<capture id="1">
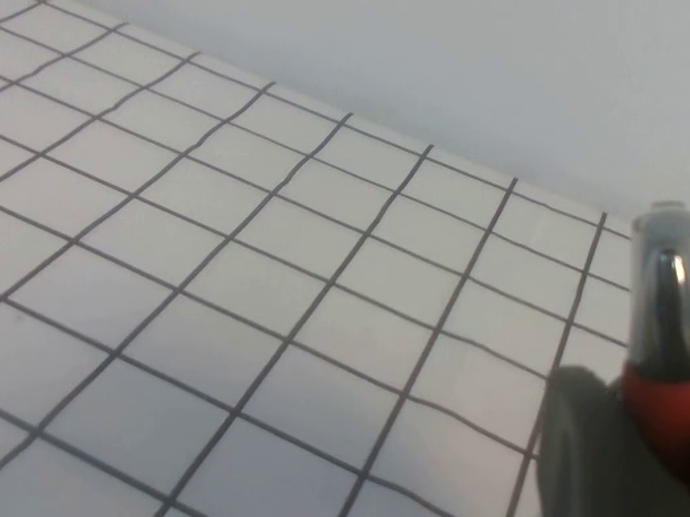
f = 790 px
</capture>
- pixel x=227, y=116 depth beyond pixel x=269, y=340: 111 mm
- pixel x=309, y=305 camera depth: 307 mm
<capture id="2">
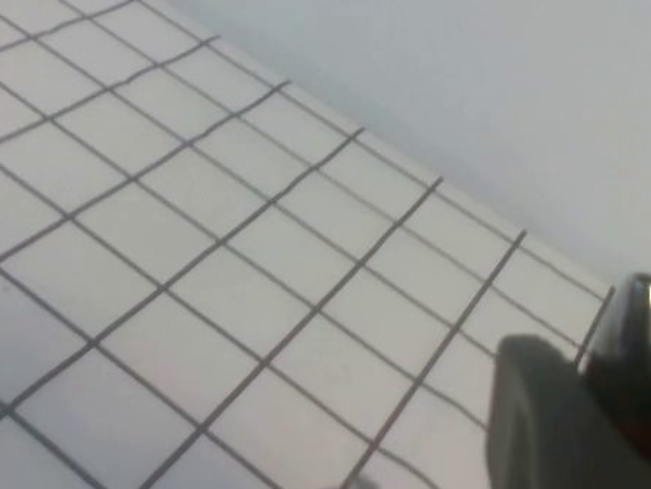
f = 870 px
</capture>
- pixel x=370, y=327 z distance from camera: 342 mm
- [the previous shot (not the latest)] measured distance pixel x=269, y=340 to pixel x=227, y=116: 153 mm
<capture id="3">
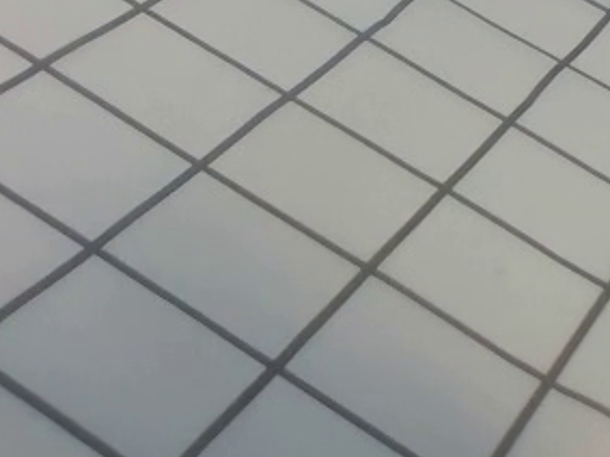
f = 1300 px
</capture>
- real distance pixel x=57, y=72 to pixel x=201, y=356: 90 mm
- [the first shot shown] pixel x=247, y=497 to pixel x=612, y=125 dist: 256 mm
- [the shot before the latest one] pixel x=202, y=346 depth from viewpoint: 303 mm
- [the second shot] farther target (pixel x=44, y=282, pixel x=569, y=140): Pixel x=569, y=140
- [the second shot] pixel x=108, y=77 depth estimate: 399 mm
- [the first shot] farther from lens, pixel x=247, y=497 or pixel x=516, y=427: Pixel x=516, y=427
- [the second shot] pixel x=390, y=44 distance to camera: 428 mm
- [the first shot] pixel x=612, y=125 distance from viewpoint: 387 mm
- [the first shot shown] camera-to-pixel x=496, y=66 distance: 391 mm
